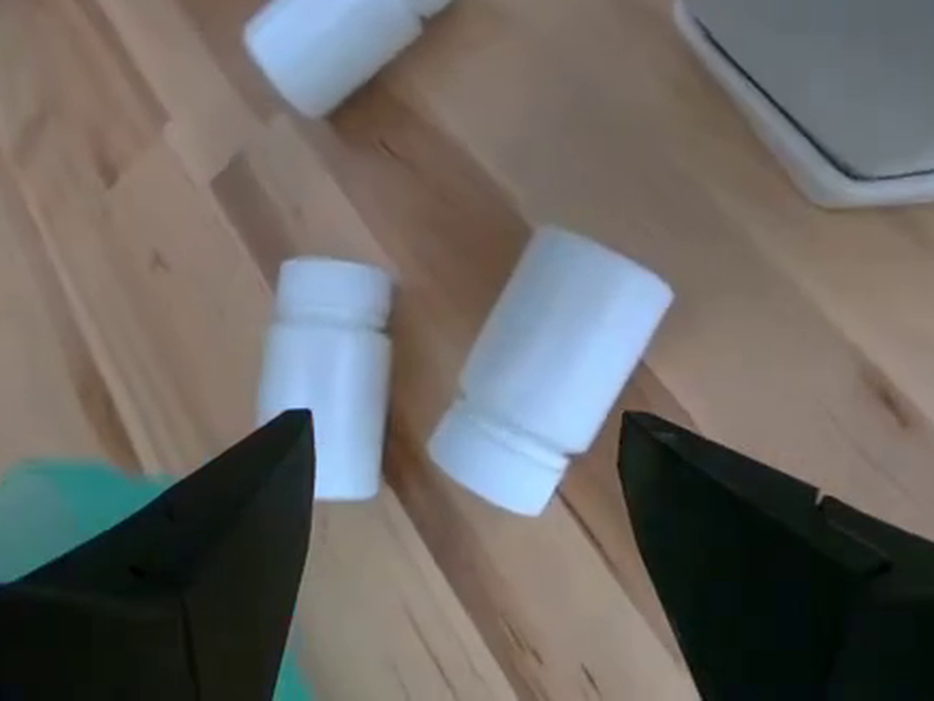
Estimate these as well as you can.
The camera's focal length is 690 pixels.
Which way should the bottle @ (325, 362) slide to get closer to the centre of the photo, left or right?
(1) right
(2) left
(1) right

Pushing the bottle @ (325, 362) from its right side in the image, would it travel toward the middle or the edge of the photo?
(1) the middle
(2) the edge
(2) the edge

